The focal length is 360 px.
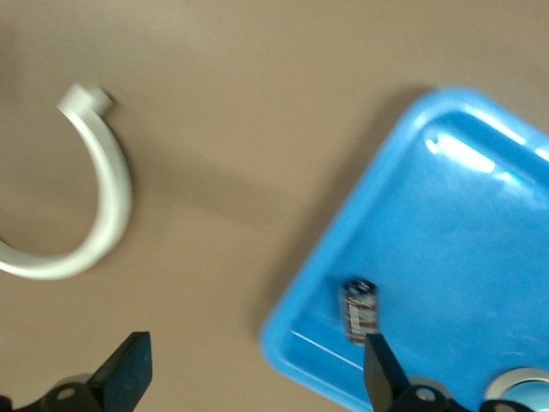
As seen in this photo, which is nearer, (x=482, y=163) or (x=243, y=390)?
(x=482, y=163)

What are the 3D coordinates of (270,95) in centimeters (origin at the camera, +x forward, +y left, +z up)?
(27.4, 0.3, 8.3)

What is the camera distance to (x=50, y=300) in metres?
0.342

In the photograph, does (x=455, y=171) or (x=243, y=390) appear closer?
(x=455, y=171)

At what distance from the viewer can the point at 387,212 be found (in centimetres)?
28.8

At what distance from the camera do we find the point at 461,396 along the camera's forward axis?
1.090 feet

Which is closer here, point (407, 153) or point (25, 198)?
point (407, 153)

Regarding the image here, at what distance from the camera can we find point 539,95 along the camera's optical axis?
0.841 feet

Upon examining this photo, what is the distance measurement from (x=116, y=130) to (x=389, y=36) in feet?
0.718

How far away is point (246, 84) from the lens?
273mm

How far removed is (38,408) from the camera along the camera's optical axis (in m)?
0.101

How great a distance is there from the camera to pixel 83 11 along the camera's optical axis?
0.886ft

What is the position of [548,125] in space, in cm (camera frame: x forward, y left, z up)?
(26.1, -20.1, 5.9)

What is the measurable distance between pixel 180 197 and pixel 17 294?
0.195 m

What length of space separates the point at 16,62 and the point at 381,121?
28.5 cm

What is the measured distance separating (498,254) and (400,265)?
3.12 inches

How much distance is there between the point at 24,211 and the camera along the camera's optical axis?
319 mm
